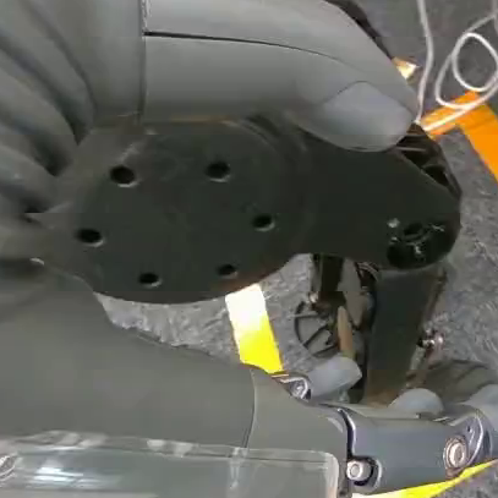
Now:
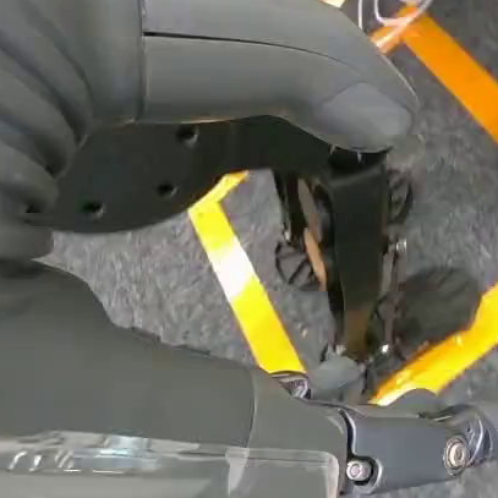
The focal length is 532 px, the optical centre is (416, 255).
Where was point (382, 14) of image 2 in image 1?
[443, 97]
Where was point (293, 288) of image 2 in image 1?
[308, 350]
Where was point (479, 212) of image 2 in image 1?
out of view
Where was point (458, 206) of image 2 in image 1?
[491, 299]
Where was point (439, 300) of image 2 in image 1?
[456, 394]
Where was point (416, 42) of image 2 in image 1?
[472, 129]
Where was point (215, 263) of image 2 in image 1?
[230, 310]
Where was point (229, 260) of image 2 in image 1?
[244, 305]
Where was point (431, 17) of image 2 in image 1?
[491, 109]
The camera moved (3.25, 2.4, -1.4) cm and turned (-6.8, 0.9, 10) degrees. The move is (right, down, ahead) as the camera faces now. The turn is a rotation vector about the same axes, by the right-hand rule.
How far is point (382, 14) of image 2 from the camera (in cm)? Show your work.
Match in image 1: (443, 97)
Lens distortion: small
With the camera's turn undone = (443, 97) rotated by (6.8, -0.9, -10) degrees = (401, 24)
Parallax in x = 401 - 382 = 19 px
Pixels from centre = 401 - 416 = -15 px
Depth = (focal length × move right - pixels from centre × move ahead) / parallax = (532 × 3.25 - (-15) × (-1.4)) / 19 = (1729 - 21) / 19 = 1708 / 19 = 89.9 cm
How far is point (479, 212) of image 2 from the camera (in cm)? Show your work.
Match in image 1: out of view, so can't triangulate
Depth by eye ≈ 70.1 cm
